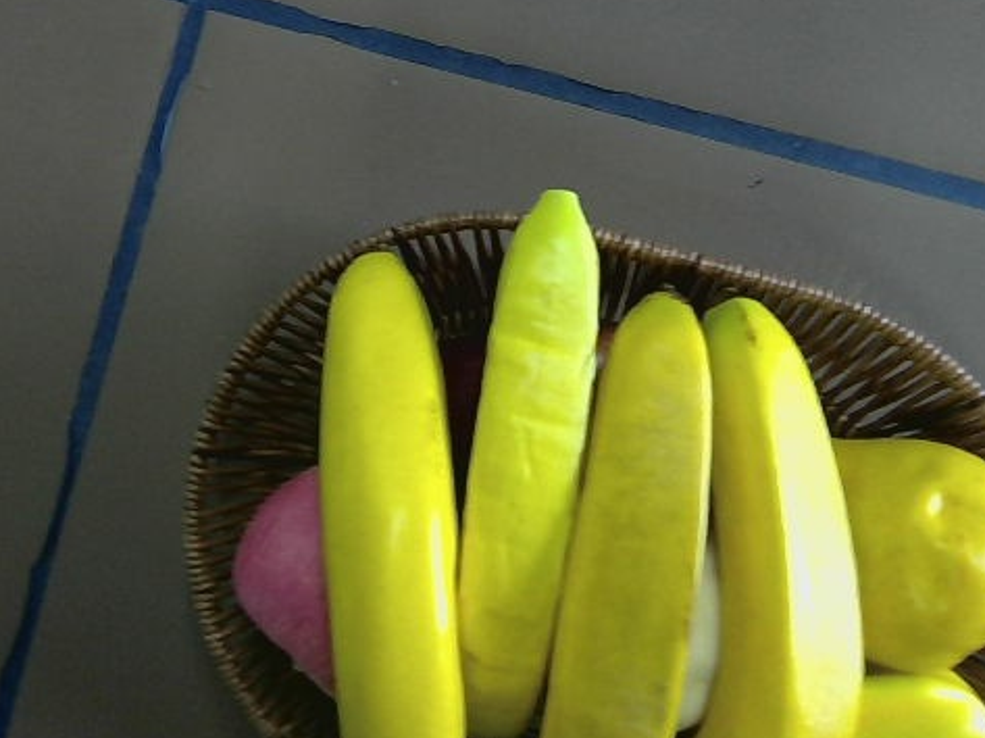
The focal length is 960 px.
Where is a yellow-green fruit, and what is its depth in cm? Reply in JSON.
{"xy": [940, 528], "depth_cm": 29.4}
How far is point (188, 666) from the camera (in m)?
0.403
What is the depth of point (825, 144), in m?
0.377
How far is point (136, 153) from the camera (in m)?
0.412
